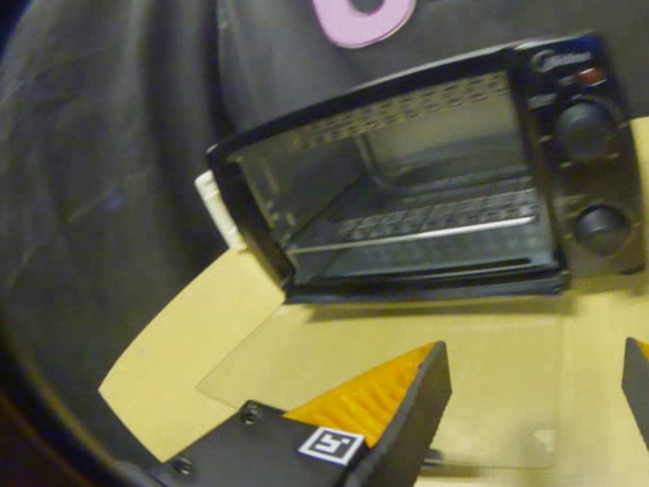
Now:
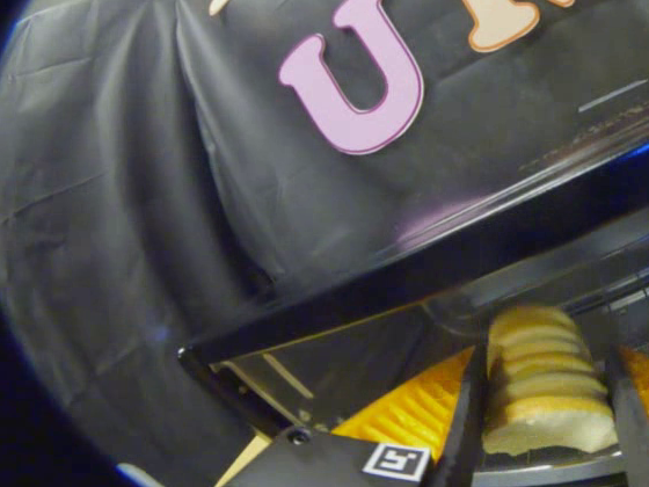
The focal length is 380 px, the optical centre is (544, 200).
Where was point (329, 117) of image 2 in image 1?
[331, 15]
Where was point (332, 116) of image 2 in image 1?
[333, 14]
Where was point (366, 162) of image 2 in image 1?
[351, 54]
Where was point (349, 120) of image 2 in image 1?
[347, 19]
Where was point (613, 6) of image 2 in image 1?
out of view
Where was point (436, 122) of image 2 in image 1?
[416, 33]
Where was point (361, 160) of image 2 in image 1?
[347, 52]
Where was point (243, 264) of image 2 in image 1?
[225, 127]
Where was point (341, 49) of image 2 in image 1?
out of view
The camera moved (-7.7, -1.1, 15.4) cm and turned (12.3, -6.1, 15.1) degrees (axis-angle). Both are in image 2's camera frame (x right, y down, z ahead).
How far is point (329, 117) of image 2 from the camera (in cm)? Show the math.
Match in image 1: (331, 15)
Lens distortion: too large to triangulate
Depth ~ 57.0 cm
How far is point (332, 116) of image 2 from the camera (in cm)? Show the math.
Match in image 1: (333, 14)
Lens distortion: too large to triangulate
Depth ~ 57.0 cm
